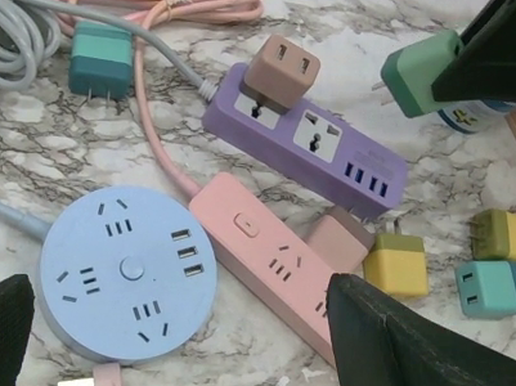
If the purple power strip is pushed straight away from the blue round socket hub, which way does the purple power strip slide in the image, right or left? Right
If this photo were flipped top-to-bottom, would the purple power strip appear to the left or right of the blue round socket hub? Right
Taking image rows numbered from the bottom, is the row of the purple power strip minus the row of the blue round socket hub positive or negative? Positive
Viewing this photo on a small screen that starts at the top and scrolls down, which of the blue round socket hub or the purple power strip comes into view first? The purple power strip
